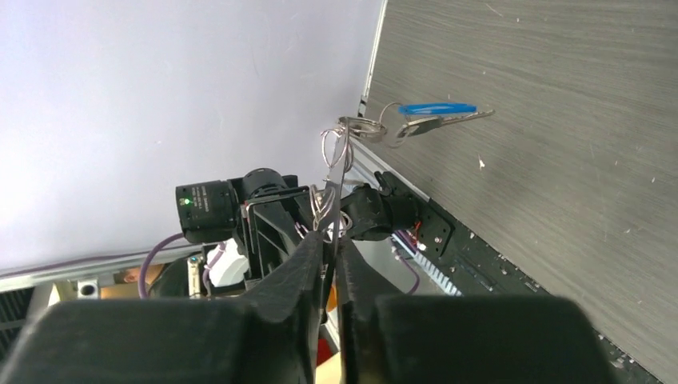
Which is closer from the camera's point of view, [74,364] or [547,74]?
[74,364]

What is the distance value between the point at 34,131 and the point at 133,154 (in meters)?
0.151

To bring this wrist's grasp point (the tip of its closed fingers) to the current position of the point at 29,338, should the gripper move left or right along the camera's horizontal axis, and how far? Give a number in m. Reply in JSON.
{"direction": "left", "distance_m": 0.026}

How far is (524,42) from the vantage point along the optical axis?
0.424 metres

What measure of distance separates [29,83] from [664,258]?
86.9 centimetres

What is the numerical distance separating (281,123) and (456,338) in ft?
2.554

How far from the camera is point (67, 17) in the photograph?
1.728 ft

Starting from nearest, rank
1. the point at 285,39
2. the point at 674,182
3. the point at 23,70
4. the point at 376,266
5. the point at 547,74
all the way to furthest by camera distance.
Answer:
the point at 674,182
the point at 547,74
the point at 23,70
the point at 285,39
the point at 376,266

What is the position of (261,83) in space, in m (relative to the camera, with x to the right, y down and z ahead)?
(-0.150, -0.232, 0.710)

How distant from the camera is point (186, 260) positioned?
2.675 ft

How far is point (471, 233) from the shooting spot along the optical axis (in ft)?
1.733

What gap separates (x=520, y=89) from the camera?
1.426 feet

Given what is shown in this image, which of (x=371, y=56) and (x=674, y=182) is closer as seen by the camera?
(x=674, y=182)

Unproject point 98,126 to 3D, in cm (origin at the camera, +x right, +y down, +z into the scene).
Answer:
(-42.8, -12.7, 62.0)

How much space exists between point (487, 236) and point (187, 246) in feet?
2.144

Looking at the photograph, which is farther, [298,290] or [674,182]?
[674,182]

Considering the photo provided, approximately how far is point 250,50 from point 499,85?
456 mm

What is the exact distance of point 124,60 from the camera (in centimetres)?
58.5

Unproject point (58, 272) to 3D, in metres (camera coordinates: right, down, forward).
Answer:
(-0.564, 0.155, 0.698)

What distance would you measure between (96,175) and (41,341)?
76.7 cm

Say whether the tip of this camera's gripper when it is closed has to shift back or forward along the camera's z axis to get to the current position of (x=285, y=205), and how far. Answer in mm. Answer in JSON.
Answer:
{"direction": "forward", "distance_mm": 141}

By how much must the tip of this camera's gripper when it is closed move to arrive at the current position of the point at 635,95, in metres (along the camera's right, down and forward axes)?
(0.296, -0.116, 0.184)

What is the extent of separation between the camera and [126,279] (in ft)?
2.548

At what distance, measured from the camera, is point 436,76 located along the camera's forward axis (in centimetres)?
55.7

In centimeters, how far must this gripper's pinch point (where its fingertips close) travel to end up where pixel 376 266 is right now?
64.6

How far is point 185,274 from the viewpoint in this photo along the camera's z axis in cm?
81.4

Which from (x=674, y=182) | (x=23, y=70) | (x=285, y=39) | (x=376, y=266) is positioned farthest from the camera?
(x=376, y=266)
